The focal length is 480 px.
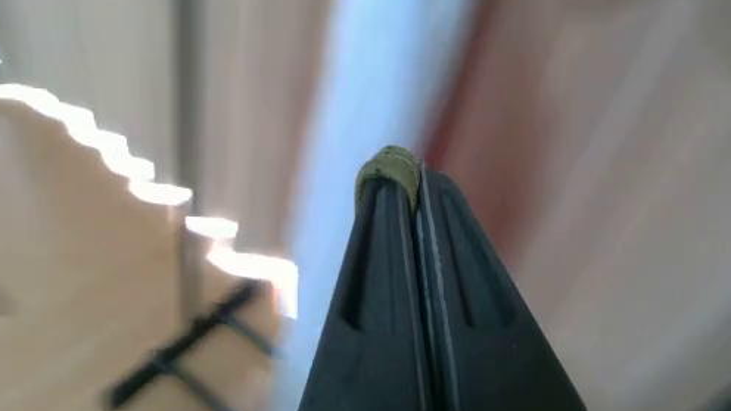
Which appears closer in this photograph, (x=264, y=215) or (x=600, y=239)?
(x=600, y=239)

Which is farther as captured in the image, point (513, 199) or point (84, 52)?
point (84, 52)

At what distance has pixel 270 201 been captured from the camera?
3.253 ft

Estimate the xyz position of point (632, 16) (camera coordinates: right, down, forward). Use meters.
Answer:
(0.312, -0.220, 0.550)

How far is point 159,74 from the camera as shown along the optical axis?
100.0 cm

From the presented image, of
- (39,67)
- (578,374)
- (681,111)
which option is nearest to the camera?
(681,111)

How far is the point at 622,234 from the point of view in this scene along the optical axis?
2.218ft

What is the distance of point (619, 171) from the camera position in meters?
0.64

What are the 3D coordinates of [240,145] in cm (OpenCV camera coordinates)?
(-25.5, -12.3, 99.2)

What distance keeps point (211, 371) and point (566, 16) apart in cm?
88.2

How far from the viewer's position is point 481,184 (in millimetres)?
767

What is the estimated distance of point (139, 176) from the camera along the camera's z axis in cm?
124.1

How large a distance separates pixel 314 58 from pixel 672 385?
77.7 centimetres

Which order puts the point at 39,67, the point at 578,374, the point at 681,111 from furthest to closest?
1. the point at 39,67
2. the point at 578,374
3. the point at 681,111

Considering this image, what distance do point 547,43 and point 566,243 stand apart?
11.98 inches

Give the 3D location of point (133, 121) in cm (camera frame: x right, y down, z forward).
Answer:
(-53.6, -19.4, 111.7)

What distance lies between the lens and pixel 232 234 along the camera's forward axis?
1183 mm

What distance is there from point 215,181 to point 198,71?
0.27 meters

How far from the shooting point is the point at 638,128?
23.78 inches

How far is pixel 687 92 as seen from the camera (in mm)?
556

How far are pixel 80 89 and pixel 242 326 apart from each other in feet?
2.23

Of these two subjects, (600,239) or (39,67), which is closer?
(600,239)

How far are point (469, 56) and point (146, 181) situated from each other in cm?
91.9
